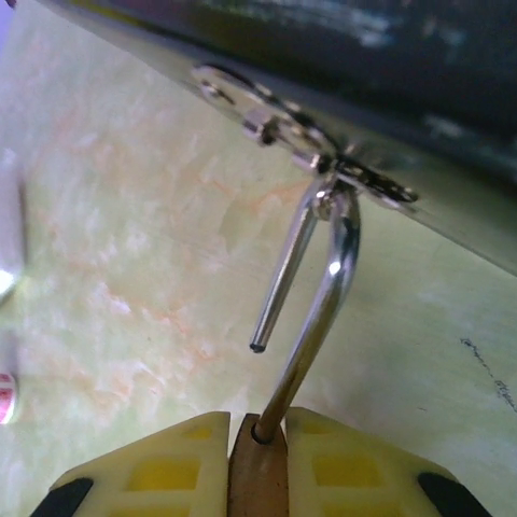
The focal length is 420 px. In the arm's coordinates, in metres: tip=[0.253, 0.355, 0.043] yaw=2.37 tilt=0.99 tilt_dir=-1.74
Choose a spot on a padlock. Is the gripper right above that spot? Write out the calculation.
Padlock: at (256, 483)
Spot straight below the gripper: (329, 417)
Offset right in the picture ≈ 0.013 m, after correcting for the viewing angle (in raw pixels, the point is left of the landing spot)
Offset up in the picture ≈ -0.008 m
Picture right, in the arm's axes = (cos(yaw), sin(yaw)) = (cos(2.37), sin(2.37)) = (-0.717, 0.697)
Picture up, in the arm's axes = (-sin(yaw), cos(yaw)) = (-0.697, -0.717)
Move = offset right × picture right + offset up × picture up = 0.013 × (-0.717, 0.697) + (-0.008) × (-0.697, -0.717) = (-0.004, 0.015) m
Target = tip + move = (0.253, 0.355) + (-0.004, 0.015) = (0.249, 0.370) m
Distance to move = √((-0.004)² + 0.015²) = 0.016 m
Lined up (within 0.02 m)? 0.016 < 0.02, so yes
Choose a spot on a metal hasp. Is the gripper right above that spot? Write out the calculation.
Metal hasp: at (268, 120)
Spot straight below the gripper: (329, 417)
Offset right in the picture ≈ 0.034 m, after correcting for the viewing angle (in raw pixels, the point is left of the landing spot)
Offset up in the picture ≈ 0.044 m
Picture right, in the arm's axes = (cos(yaw), sin(yaw)) = (cos(2.37), sin(2.37)) = (-0.717, 0.697)
Picture up, in the arm's axes = (-sin(yaw), cos(yaw)) = (-0.697, -0.717)
Move = offset right × picture right + offset up × picture up = 0.034 × (-0.717, 0.697) + 0.044 × (-0.697, -0.717) = (-0.055, -0.008) m
Target = tip + move = (0.253, 0.355) + (-0.055, -0.008) = (0.198, 0.347) m
Distance to move = √((-0.055)² + (-0.008)²) = 0.056 m
Lined up (within 0.02 m)? 0.056 ≥ 0.02, so no
